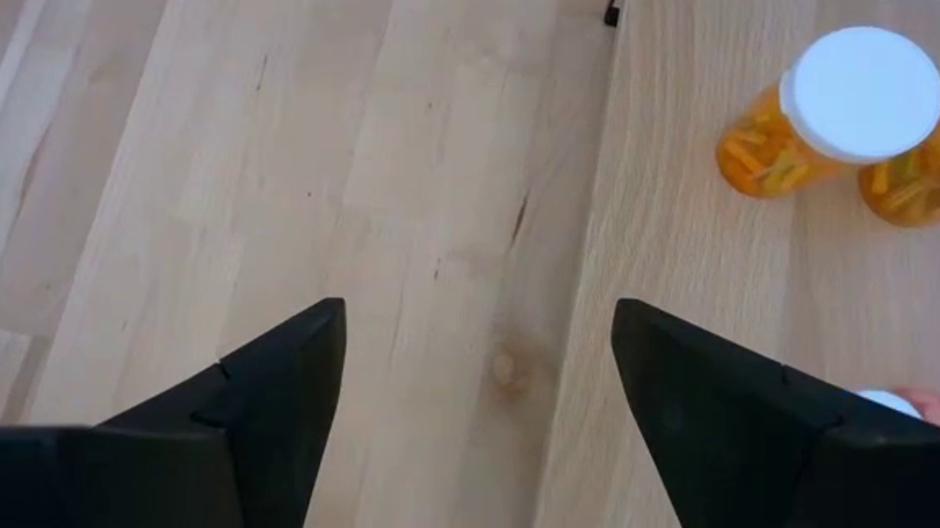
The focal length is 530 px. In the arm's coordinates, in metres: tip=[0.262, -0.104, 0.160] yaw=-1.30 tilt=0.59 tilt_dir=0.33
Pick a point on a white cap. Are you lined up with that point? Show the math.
White cap: at (862, 93)
Going straight down, the gripper lands at: (464, 354)
Offset right in the picture ~ 0.129 m
Offset up in the picture ~ 0.079 m
Picture right, in the arm's axes = (cos(yaw), sin(yaw)) = (cos(-1.30), sin(-1.30)) = (0.267, -0.964)
Picture up, in the arm's axes = (-sin(yaw), cos(yaw)) = (0.964, 0.267)
Move = offset right * picture right + offset up * picture up = 0.129 * (0.267, -0.964) + 0.079 * (0.964, 0.267) = (0.111, -0.103) m
New position = tip + move = (0.262, -0.104) + (0.111, -0.103) = (0.373, -0.207) m
Length of the move = sqrt(0.111**2 + (-0.103)**2) = 0.151 m
Lined up (within 0.02 m)? 0.151 >= 0.02, so no
